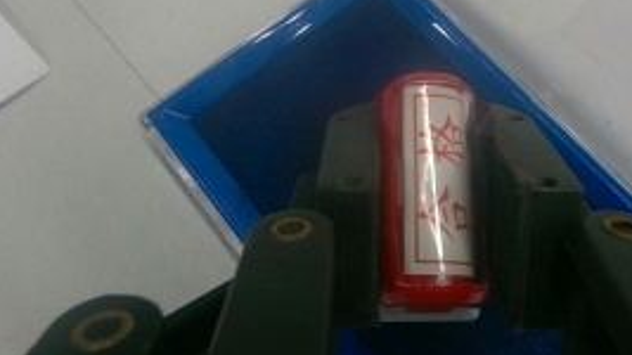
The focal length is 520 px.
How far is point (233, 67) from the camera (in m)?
0.141
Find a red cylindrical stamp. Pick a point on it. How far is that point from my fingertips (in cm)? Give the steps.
Where the fingertips would meet: pixel (420, 149), depth ~ 11.2 cm
Red cylindrical stamp: pixel (431, 266), depth ~ 8.3 cm
Forward = object depth - fingertip depth = 8.3 - 11.2 = -2.9 cm
Right of the fingertips ~ -0.1 cm
Down from the fingertips ~ 1.7 cm
Distance = sqrt(forward**2 + right**2 + down**2) = sqrt((-2.9)**2 + (-0.1)**2 + 1.7**2) = 3.4 cm
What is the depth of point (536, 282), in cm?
7.6
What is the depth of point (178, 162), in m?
0.133
